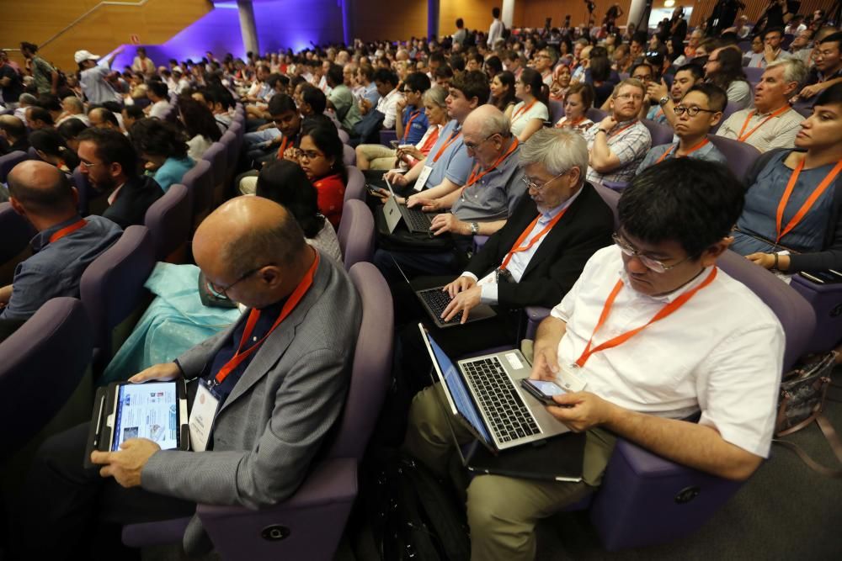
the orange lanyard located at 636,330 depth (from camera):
94 cm.
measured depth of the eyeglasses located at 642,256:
87 cm.
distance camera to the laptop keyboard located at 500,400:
101 cm.
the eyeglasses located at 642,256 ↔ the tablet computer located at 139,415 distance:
100 cm.
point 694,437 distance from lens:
82 cm.
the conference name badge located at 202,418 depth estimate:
97 cm.
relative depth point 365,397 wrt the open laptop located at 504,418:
-14 cm.
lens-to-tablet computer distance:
98 cm.
